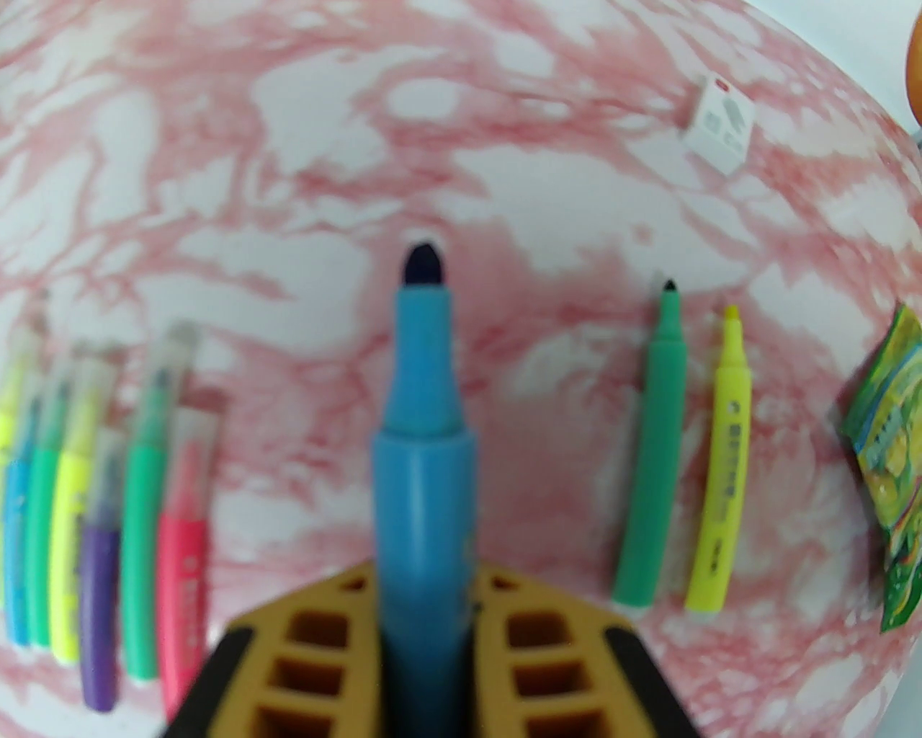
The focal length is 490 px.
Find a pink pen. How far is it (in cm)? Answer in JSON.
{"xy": [184, 519], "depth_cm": 13.0}
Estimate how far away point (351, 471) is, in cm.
14.8
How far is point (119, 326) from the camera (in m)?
0.152
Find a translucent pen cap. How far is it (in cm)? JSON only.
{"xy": [193, 427], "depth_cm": 14.0}
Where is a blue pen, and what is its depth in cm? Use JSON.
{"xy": [423, 450], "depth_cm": 5.8}
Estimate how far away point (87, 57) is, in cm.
17.8
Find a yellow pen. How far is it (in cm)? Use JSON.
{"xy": [722, 516], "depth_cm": 13.7}
